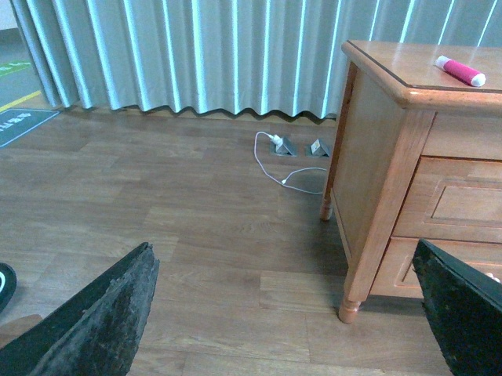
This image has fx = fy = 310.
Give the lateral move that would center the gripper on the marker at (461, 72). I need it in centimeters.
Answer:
right 26.8 centimeters
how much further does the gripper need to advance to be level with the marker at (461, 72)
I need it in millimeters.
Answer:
approx. 354 millimeters
